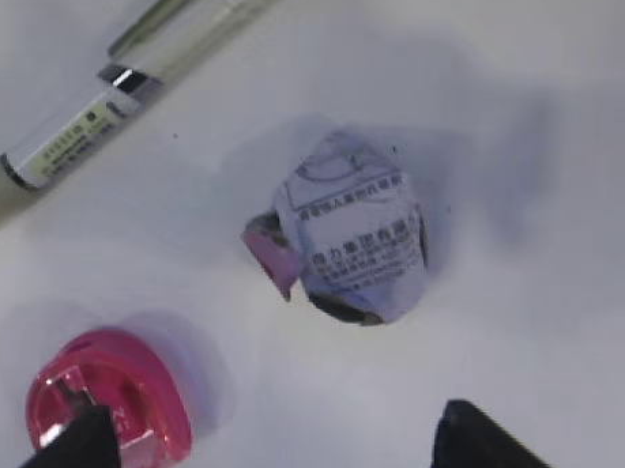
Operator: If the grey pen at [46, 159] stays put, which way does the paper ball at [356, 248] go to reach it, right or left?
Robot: Left.
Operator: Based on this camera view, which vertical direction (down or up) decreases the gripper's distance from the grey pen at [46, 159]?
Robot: Up.
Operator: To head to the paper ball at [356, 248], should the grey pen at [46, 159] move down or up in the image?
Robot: Down.
